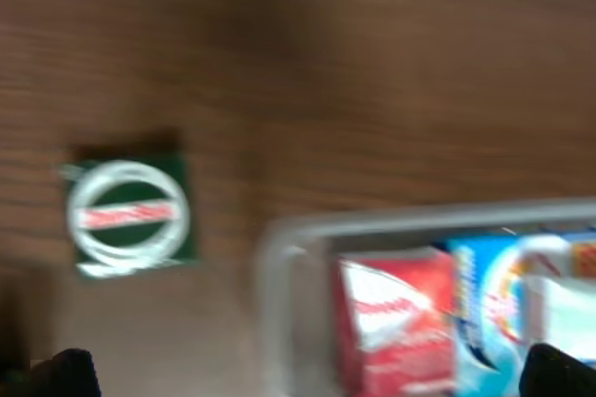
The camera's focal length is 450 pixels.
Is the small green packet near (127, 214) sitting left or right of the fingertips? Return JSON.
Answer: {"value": "left"}
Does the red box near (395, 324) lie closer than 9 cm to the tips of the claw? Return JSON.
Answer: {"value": false}
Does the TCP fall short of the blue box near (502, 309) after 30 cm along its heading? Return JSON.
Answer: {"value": false}
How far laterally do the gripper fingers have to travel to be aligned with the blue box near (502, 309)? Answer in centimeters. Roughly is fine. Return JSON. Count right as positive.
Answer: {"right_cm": 13}
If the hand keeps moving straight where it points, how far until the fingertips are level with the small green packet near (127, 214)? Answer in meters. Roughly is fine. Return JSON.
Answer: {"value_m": 0.14}
